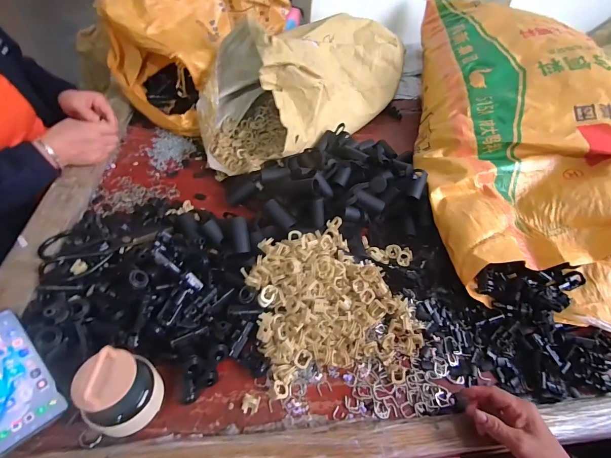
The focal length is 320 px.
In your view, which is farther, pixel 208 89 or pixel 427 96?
pixel 427 96

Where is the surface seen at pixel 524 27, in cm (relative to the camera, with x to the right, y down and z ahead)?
(52.5, -48.2, 76.5)

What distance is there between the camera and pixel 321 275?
484 mm

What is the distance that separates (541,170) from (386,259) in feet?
1.224

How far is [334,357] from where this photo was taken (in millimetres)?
469

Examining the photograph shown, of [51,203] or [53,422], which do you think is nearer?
[53,422]

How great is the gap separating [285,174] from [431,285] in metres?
0.343

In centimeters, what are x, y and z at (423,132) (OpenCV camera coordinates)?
(28.5, -23.2, 77.3)

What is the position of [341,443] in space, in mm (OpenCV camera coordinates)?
(45, 266, 396)

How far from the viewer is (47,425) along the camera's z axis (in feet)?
1.260

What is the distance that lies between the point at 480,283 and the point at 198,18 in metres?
0.908

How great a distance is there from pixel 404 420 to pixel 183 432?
282 millimetres

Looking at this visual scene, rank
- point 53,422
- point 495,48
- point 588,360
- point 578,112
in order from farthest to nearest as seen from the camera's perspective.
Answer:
point 495,48 > point 578,112 > point 588,360 > point 53,422

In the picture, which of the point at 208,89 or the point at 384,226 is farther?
the point at 208,89

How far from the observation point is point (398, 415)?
43.4 cm

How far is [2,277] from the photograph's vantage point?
0.478 meters

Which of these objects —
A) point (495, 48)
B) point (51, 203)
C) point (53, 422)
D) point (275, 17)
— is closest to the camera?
point (53, 422)

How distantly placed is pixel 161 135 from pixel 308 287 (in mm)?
564

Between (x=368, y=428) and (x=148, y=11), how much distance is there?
98.0cm

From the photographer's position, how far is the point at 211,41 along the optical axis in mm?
873

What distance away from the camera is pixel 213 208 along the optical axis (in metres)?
0.650

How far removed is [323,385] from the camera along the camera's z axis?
451mm

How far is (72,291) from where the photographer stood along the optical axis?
470 millimetres
